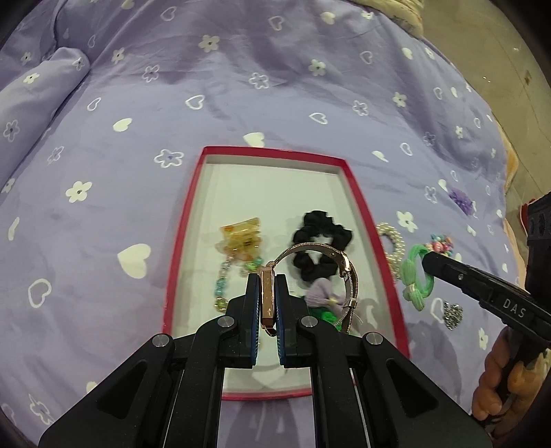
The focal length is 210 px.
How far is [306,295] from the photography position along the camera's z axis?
0.592 feet

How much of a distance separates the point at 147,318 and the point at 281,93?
440 millimetres

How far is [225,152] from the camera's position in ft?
0.92

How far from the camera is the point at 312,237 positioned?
0.22 m

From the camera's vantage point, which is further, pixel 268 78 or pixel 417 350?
pixel 268 78

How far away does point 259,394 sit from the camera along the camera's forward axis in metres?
0.12

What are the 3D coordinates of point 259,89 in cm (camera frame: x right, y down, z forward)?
(-1.3, -27.5, 36.3)

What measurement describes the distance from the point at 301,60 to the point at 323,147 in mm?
222

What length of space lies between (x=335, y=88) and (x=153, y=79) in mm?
404

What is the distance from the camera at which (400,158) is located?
1.252 ft

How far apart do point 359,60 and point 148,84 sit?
1.595ft

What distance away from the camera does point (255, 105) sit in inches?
13.91

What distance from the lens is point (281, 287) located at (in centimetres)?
10.3

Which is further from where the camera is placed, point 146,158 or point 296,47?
point 296,47

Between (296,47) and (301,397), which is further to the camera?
(296,47)

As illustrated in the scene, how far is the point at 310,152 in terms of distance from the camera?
13.12 inches

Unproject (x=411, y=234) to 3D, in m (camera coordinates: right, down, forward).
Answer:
(0.222, 0.011, 0.271)

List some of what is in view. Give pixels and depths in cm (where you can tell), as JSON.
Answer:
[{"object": "red-rimmed box", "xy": [363, 221], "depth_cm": 24.6}, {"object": "rose-gold watch", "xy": [267, 299], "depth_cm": 10.3}, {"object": "purple flower", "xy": [460, 199]}, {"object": "black scrunchie", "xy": [321, 241]}]
